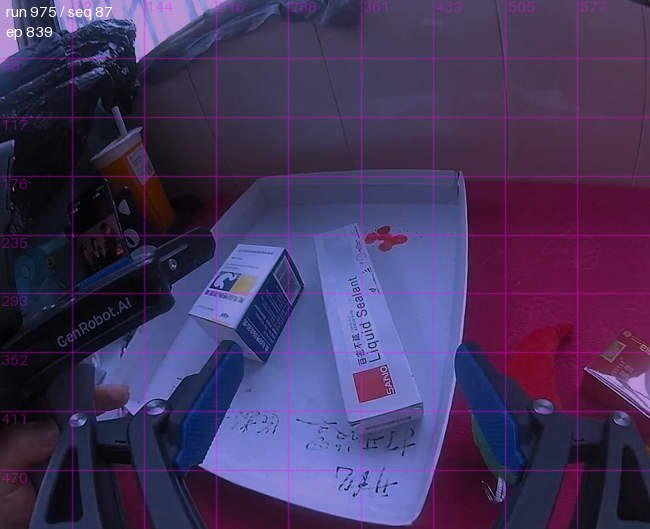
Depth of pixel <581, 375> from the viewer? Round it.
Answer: Approximately 14cm
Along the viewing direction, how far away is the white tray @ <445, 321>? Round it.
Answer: Approximately 21cm
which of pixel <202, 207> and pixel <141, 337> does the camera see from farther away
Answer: Pixel <202, 207>
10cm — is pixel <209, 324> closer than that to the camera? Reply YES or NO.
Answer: NO
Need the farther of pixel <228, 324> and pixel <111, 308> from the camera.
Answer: Pixel <228, 324>
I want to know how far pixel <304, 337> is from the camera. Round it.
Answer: Approximately 23cm
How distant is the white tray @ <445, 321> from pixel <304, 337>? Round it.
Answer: Approximately 11cm
